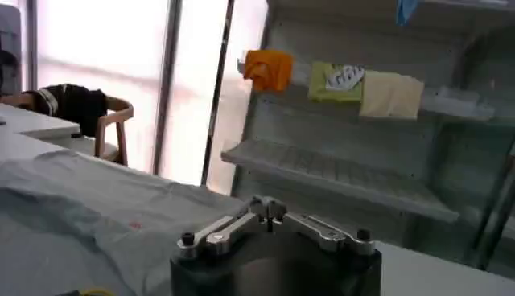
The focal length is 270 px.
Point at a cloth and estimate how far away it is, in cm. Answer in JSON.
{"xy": [269, 63], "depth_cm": 98.5}
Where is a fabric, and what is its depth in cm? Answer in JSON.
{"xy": [323, 69], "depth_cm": 96.2}
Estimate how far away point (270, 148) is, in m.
1.306
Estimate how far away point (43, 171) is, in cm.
50.2
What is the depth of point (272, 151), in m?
1.248
